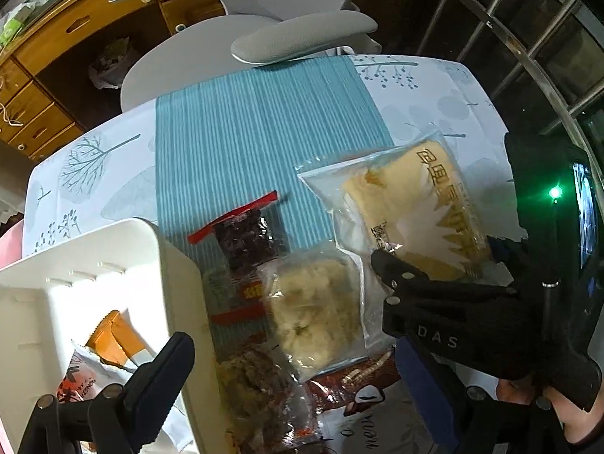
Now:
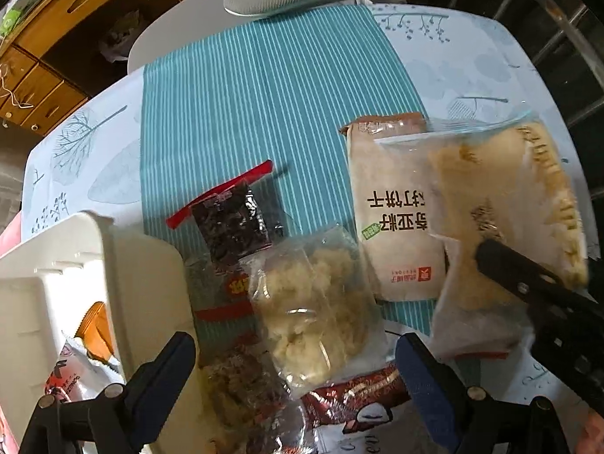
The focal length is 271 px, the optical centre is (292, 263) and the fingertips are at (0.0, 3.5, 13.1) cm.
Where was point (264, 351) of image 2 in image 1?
[274, 346]
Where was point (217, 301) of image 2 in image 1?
[231, 305]
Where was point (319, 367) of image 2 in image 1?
[324, 350]
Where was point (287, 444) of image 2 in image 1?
[298, 426]
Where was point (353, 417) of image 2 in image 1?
[352, 399]
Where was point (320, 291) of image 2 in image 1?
[321, 290]
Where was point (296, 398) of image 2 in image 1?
[303, 383]
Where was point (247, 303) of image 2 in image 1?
[259, 305]
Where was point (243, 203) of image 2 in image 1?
[256, 224]
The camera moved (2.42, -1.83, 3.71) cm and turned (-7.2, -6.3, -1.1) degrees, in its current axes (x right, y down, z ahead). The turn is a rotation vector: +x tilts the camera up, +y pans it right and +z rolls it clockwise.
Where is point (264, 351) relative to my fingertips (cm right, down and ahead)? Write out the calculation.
Match in image 1: (274, 346)
Lens distortion: small
With the camera's turn undone = (274, 346) rotated by (7.2, 6.3, 1.1) degrees = (303, 310)
Parallax in y = 310 - 351 = -41 px
Pixels from centre = 310 - 263 = 47 px
Depth = (focal length * move down - pixels from centre * move ahead) / parallax = (271 * (-1.83) - 47 * 3.71) / (-41) = (-495.93 - 174.37) / (-41) = -670.3 / (-41) = 16.3 cm
Right of the camera ≈ -1.7 cm
Down from the camera ≈ 5.5 cm
From the fingertips = (right, down, depth) - fingertips = (-1.7, 5.5, 16.3) - (0.0, 3.5, 13.1) = (-1.7, 2.0, 3.2) cm
Between the fingers? no
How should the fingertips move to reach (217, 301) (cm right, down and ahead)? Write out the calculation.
Match in image 1: (231, 305)
Lens distortion: small
With the camera's turn undone = (231, 305) rotated by (7.2, 6.3, 1.1) degrees = (262, 269)
Parallax in x = 262 - 217 = 45 px
Pixels from centre = 262 - 292 = -30 px
Depth = (focal length * move right - pixels from centre * move ahead) / parallax = (271 * 2.42 - (-30) * 3.71) / 45 = (655.82 - (-111.3)) / 45 = 767.12 / 45 = 17.0 cm
Right of the camera ≈ -4.9 cm
Down from the camera ≈ 2.5 cm
From the fingertips = (right, down, depth) - fingertips = (-4.9, 2.5, 17.0) - (0.0, 3.5, 13.1) = (-4.9, -1.0, 3.9) cm
Between the fingers? no
